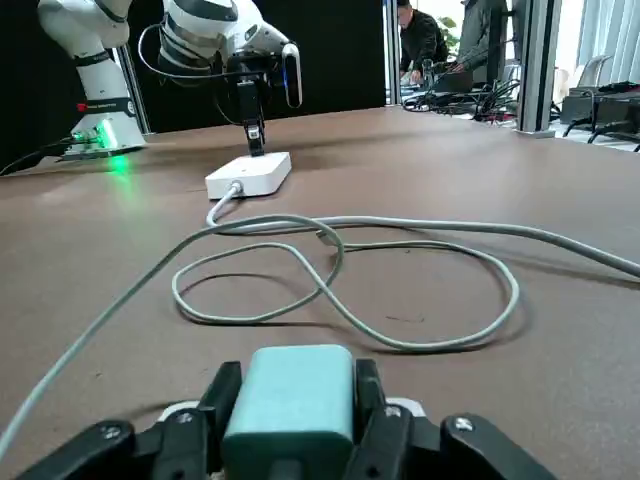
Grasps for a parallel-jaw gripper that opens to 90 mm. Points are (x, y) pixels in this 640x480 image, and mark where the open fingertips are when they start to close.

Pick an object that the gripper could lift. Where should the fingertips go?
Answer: [[301, 304], [342, 290]]

